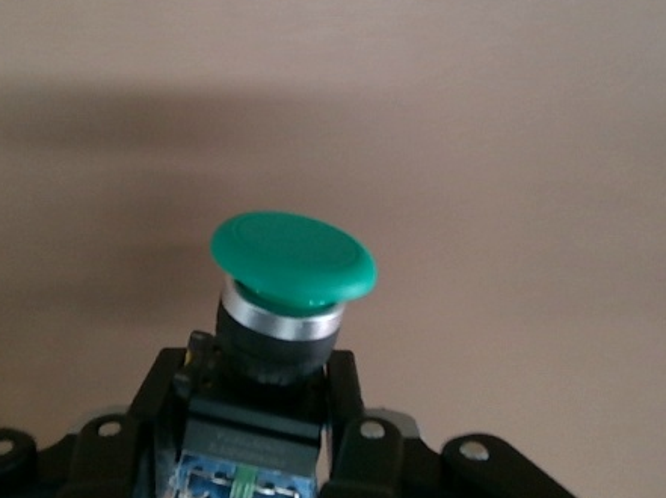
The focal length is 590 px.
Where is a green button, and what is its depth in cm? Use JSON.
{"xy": [302, 267], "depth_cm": 13.1}
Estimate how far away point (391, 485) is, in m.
0.099
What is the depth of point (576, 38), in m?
0.304
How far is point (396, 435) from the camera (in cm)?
11.6
